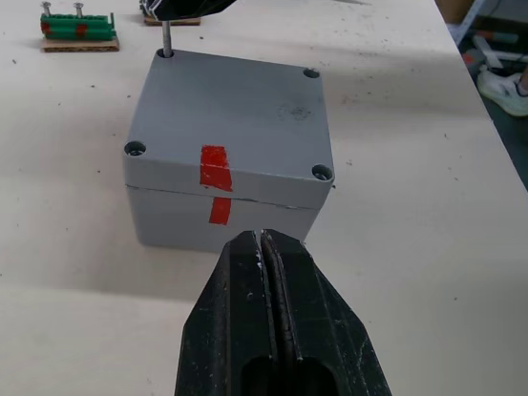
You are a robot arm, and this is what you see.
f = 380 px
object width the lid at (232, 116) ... 8 cm
